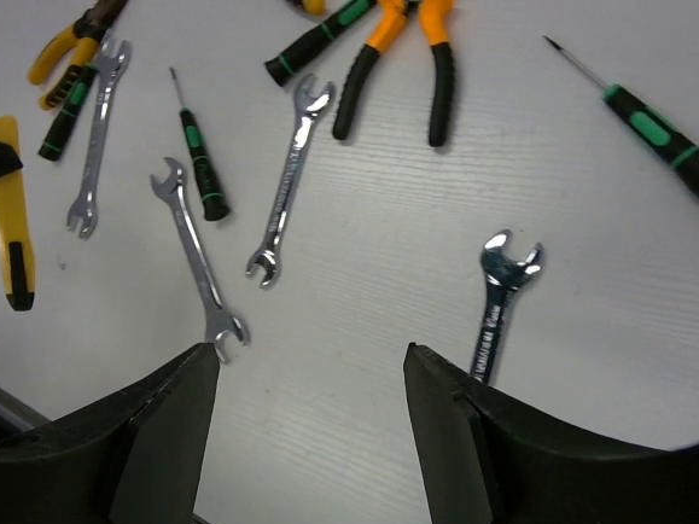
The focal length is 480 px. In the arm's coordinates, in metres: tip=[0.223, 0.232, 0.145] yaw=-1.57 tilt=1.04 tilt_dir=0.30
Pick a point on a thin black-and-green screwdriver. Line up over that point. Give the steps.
Thin black-and-green screwdriver: pixel (648, 126)
Spot straight below the gripper: (426, 346)
Offset right in the picture ~ 0.114 m
Offset up in the picture ~ 0.105 m
Picture right, in the arm's axes = (cos(yaw), sin(yaw)) = (cos(-1.57), sin(-1.57)) = (0.001, -1.000)
Picture up, in the arm's axes = (-sin(yaw), cos(yaw)) = (1.000, 0.001)
Move = offset right * picture right + offset up * picture up = 0.114 * (0.001, -1.000) + 0.105 * (1.000, 0.001) = (0.105, -0.114) m
New position = tip + move = (0.223, 0.232) + (0.105, -0.114) = (0.328, 0.118) m
Distance to move = sqrt(0.105**2 + (-0.114)**2) = 0.155 m
Lined up to begin with (within 0.02 m)? 0.155 >= 0.02, so no
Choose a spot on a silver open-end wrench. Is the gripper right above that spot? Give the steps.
Silver open-end wrench: pixel (308, 108)
Spot straight below the gripper: (426, 346)
Offset right in the picture ~ -0.074 m
Offset up in the picture ~ 0.162 m
Picture right, in the arm's axes = (cos(yaw), sin(yaw)) = (cos(-1.57), sin(-1.57)) = (0.001, -1.000)
Picture up, in the arm's axes = (-sin(yaw), cos(yaw)) = (1.000, 0.001)
Move = offset right * picture right + offset up * picture up = -0.074 * (0.001, -1.000) + 0.162 * (1.000, 0.001) = (0.162, 0.074) m
New position = tip + move = (0.223, 0.232) + (0.162, 0.074) = (0.385, 0.306) m
Distance to move = sqrt(0.162**2 + 0.074**2) = 0.178 m
Lined up (within 0.02 m)? 0.178 >= 0.02, so no
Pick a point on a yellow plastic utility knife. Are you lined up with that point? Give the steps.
Yellow plastic utility knife: pixel (16, 250)
Spot straight below the gripper: (426, 346)
Offset right in the picture ~ -0.183 m
Offset up in the picture ~ 0.053 m
Picture right, in the arm's axes = (cos(yaw), sin(yaw)) = (cos(-1.57), sin(-1.57)) = (0.001, -1.000)
Picture up, in the arm's axes = (-sin(yaw), cos(yaw)) = (1.000, 0.001)
Move = offset right * picture right + offset up * picture up = -0.183 * (0.001, -1.000) + 0.053 * (1.000, 0.001) = (0.053, 0.183) m
New position = tip + move = (0.223, 0.232) + (0.053, 0.183) = (0.276, 0.415) m
Distance to move = sqrt(0.053**2 + 0.183**2) = 0.191 m
Lined up (within 0.02 m)? 0.191 >= 0.02, so no
